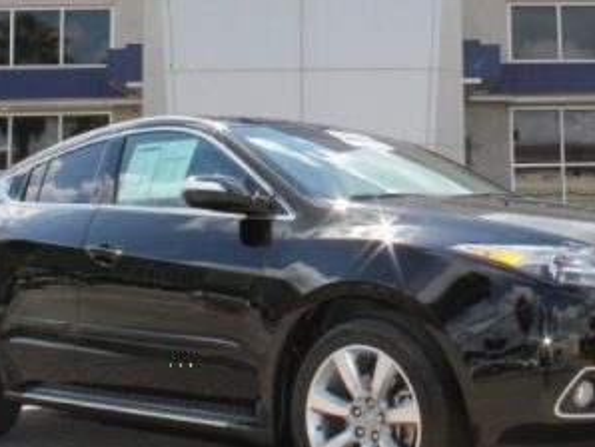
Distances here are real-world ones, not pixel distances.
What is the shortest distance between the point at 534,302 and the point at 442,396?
1.51ft

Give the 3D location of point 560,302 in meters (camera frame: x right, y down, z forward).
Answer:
(0.91, 0.28, 3.71)

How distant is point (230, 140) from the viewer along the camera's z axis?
490 centimetres

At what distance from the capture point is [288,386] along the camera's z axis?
4347 millimetres

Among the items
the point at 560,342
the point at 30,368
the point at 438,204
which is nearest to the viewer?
the point at 560,342

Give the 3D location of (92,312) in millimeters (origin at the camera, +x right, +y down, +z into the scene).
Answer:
(-919, 397, 5063)

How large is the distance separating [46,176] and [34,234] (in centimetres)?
43

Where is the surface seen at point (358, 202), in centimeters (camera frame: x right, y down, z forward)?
(25, -9, 442)

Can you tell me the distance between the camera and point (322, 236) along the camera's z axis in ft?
14.0

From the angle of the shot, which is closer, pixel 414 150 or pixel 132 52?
pixel 414 150

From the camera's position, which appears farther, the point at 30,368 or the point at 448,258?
the point at 30,368

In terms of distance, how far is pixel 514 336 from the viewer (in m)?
3.72

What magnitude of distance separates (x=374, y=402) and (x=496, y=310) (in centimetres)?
58

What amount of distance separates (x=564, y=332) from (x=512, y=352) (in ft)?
0.63

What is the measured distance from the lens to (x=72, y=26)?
20.8 metres

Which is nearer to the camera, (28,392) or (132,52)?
(28,392)

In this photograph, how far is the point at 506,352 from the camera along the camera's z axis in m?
3.72

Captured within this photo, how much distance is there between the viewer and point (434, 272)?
389 cm

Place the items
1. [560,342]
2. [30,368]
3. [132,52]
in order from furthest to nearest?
[132,52]
[30,368]
[560,342]

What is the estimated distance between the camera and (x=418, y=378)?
3.85 m

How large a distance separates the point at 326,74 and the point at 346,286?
11586 mm

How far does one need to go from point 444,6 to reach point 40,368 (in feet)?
37.2

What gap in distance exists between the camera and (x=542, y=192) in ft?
65.0
